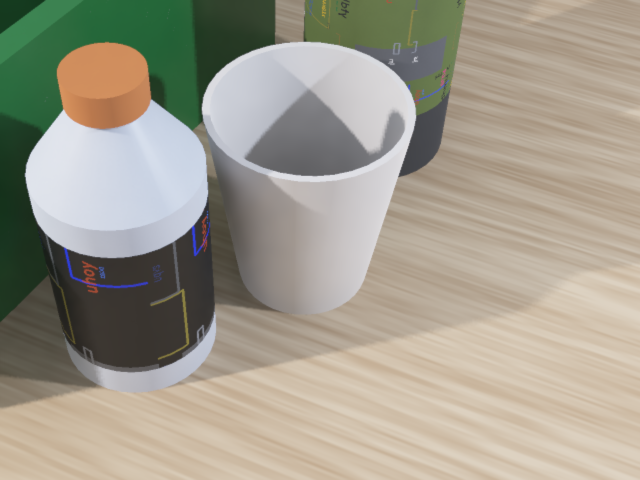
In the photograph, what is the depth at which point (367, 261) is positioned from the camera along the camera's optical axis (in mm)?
446

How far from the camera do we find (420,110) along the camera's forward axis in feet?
1.594

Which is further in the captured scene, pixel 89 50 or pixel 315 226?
pixel 315 226

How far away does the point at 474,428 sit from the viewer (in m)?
0.416

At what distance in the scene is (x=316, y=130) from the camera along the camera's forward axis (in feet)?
1.493

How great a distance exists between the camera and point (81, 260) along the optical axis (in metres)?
0.361

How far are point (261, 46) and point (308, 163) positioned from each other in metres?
0.127

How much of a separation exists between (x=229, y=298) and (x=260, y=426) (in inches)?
2.72

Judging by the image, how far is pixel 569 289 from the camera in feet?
1.539

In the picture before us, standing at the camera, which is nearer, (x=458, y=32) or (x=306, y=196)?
(x=306, y=196)

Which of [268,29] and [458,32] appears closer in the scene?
[458,32]

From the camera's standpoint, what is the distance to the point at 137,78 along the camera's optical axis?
1.095 ft

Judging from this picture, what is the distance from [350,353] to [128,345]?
9.9 cm

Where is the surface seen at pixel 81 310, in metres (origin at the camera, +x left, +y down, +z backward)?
(0.092, 0.027, -0.386)

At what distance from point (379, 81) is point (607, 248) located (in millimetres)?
150

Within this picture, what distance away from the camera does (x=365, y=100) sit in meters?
0.434

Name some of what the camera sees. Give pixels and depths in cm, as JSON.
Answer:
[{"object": "cup", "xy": [306, 133], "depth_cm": 45.6}]

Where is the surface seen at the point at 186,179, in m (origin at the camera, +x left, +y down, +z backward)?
(0.048, -0.022, -0.358)
